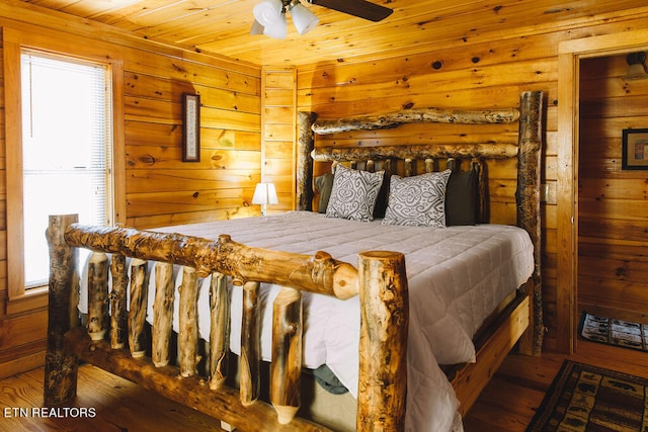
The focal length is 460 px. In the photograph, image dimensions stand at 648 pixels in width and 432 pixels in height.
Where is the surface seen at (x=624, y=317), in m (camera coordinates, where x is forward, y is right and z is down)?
(3.77, 2.46, 0.83)

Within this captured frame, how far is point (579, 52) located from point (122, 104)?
303 cm

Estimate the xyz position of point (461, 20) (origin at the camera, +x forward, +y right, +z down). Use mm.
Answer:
(2971, 884, -1260)

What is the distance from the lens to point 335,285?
4.25ft

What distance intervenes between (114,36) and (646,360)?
408cm

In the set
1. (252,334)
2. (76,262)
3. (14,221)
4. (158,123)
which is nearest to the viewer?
(252,334)

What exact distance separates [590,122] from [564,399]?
8.04 feet

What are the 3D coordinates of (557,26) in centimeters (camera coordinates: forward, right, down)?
(298, 151, -122)

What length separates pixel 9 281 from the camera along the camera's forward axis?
2660 mm

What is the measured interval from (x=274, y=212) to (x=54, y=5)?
2.32m

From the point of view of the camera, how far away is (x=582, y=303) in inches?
157

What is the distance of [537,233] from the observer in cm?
300

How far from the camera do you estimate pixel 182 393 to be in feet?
5.63

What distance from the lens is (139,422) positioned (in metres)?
2.14

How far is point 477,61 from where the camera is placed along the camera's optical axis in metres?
3.32

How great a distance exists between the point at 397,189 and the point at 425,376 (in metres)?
1.95

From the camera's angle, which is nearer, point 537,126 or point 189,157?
point 537,126

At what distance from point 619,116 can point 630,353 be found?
6.16ft

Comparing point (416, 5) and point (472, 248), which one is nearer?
point (472, 248)

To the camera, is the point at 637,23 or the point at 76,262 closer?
the point at 76,262

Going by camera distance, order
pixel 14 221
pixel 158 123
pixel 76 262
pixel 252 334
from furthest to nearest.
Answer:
1. pixel 158 123
2. pixel 14 221
3. pixel 76 262
4. pixel 252 334

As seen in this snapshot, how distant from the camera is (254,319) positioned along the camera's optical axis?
5.02ft

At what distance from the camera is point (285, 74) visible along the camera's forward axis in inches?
167
